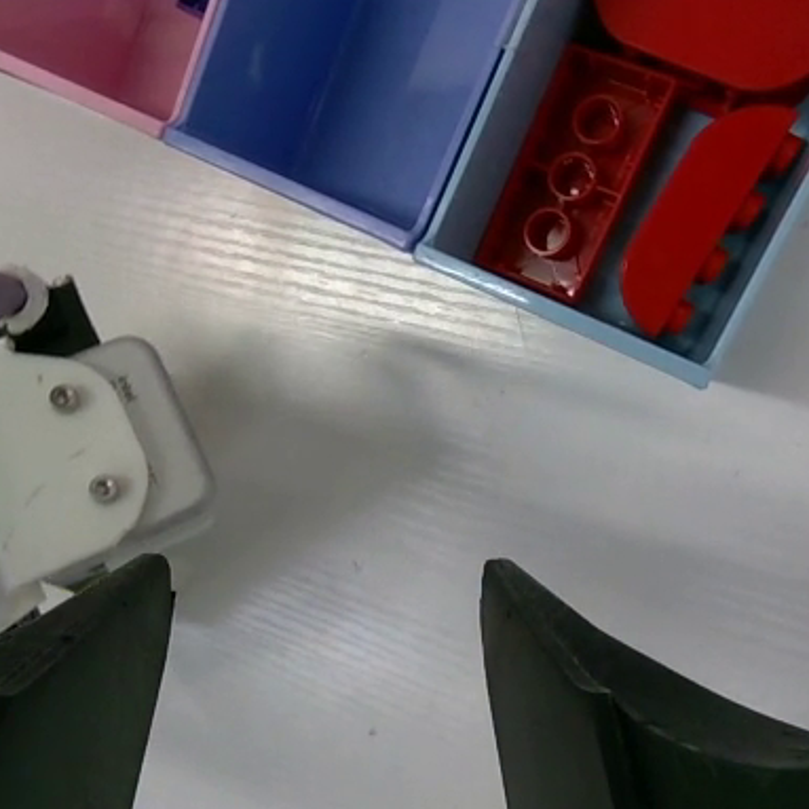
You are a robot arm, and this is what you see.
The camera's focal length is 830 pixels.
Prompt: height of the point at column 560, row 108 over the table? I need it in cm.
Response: The point at column 560, row 108 is 2.1 cm above the table.

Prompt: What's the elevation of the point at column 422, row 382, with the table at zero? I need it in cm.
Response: The point at column 422, row 382 is 0.0 cm above the table.

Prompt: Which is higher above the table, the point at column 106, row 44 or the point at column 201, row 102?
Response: Of the point at column 106, row 44 and the point at column 201, row 102, the point at column 201, row 102 is higher.

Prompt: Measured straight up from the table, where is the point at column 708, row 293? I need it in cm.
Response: Measured up from the table, the point at column 708, row 293 is at 2.2 cm.

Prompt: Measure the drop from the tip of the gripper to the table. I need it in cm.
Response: The fingertips are 13.6 cm off the table.

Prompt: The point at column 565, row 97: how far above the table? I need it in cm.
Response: Measured up from the table, the point at column 565, row 97 is at 2.2 cm.

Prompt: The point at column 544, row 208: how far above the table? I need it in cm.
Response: The point at column 544, row 208 is 1.7 cm above the table.

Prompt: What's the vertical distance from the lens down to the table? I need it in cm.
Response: The lens's height over the table is 27.0 cm.

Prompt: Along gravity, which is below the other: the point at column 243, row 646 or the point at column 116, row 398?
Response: The one that's lower is the point at column 243, row 646.

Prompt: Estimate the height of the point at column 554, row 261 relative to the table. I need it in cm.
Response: Measured up from the table, the point at column 554, row 261 is at 1.7 cm.

